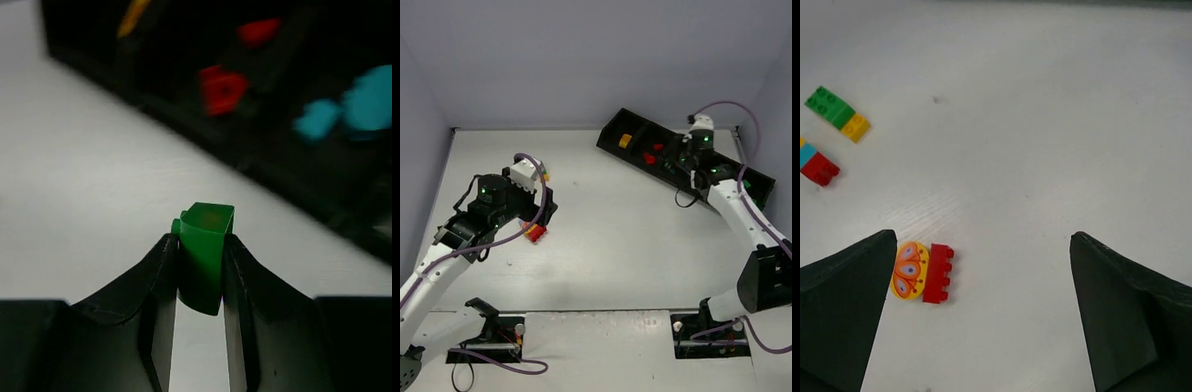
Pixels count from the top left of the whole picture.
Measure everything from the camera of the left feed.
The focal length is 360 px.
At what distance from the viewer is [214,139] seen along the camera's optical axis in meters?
0.320

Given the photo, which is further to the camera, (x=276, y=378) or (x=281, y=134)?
(x=281, y=134)

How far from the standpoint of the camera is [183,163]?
0.367 m

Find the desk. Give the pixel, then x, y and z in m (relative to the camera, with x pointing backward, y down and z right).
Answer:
(47,156), at (-0.408, -0.045, -0.169)

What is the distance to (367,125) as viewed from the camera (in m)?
0.292

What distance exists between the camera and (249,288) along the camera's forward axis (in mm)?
87

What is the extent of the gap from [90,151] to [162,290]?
0.319 metres

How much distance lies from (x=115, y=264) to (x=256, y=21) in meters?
0.291

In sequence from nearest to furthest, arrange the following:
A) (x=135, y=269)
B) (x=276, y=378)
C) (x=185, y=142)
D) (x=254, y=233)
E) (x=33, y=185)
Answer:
(x=276, y=378) < (x=135, y=269) < (x=254, y=233) < (x=185, y=142) < (x=33, y=185)

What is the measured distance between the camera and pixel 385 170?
259 mm

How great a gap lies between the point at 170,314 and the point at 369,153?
26.6 cm

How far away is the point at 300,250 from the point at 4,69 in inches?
16.17

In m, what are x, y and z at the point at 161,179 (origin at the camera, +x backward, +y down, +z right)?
(-0.371, -0.017, -0.036)

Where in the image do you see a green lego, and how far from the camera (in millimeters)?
(206,225), 133 millimeters

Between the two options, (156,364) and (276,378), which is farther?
(156,364)

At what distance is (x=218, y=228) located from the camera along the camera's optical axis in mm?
130

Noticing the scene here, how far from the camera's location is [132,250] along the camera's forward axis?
1.204 feet

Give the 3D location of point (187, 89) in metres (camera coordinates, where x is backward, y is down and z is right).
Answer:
(-0.374, -0.112, -0.009)

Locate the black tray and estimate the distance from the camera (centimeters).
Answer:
(156, 94), 36.7 centimeters

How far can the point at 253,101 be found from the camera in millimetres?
285
